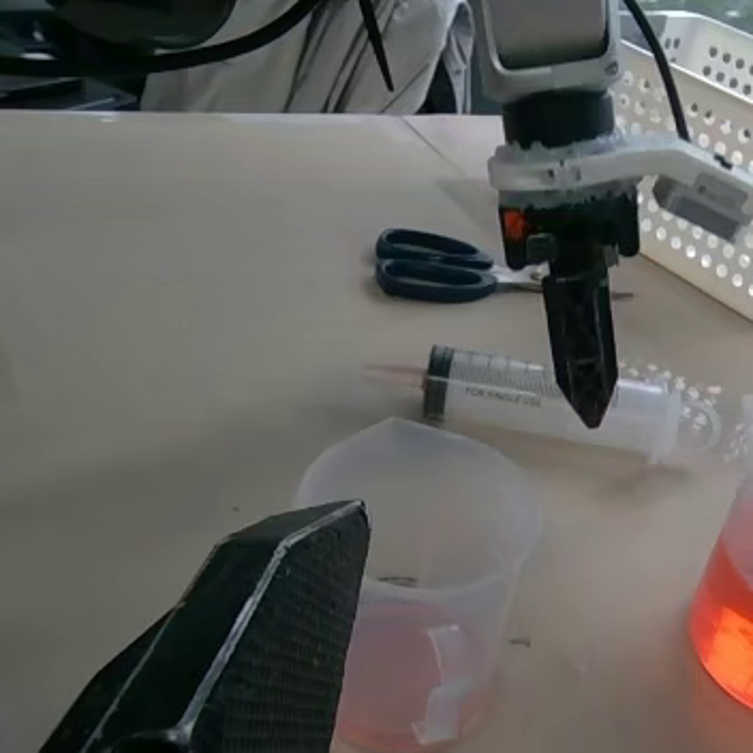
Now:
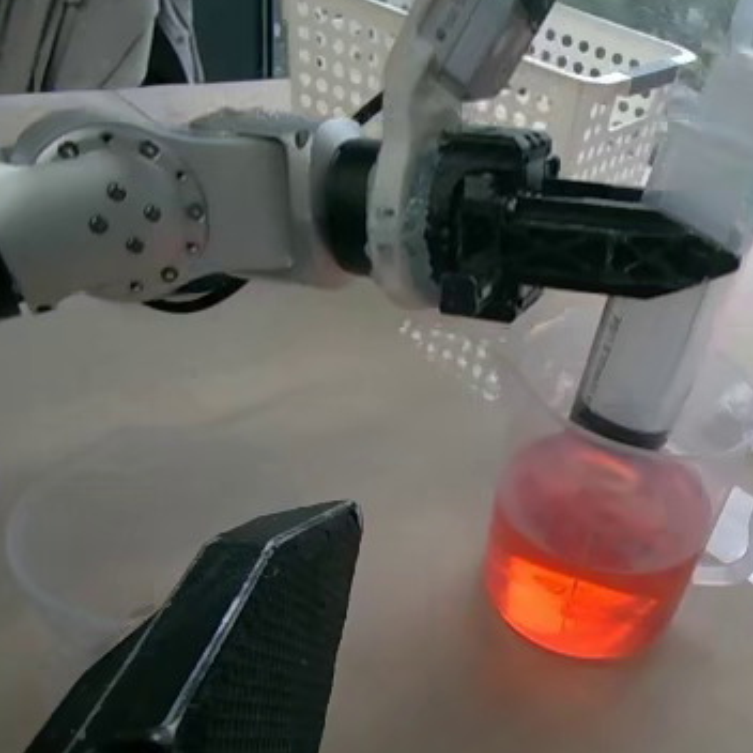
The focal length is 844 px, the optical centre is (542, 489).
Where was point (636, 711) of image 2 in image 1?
out of view
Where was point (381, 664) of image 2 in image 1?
[581, 683]
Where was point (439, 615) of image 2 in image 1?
[638, 647]
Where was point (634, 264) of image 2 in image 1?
moved
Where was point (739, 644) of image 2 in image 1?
out of view
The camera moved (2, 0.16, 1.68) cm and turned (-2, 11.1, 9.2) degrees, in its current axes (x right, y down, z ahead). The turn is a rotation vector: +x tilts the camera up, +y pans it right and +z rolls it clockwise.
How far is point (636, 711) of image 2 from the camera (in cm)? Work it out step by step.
In image 1: out of view, so can't triangulate
Depth ≈ 28.5 cm
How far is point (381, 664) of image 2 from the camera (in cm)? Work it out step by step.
In image 1: (581, 683)
Lens distortion: small
Without the rotation = (581, 683) rotated by (2, -11.1, -9.2) degrees = (446, 658)
Disparity in x = 446 − 381 = 65 px
Pixels from centre = 446 − 542 = -96 px
Depth = (focal length × move right − pixels from centre × move ahead) / disparity = (844 × 2 − (-96) × 1.68) / 65 = (1688 − (-161.28)) / 65 = 1849.28 / 65 = 28.5 cm
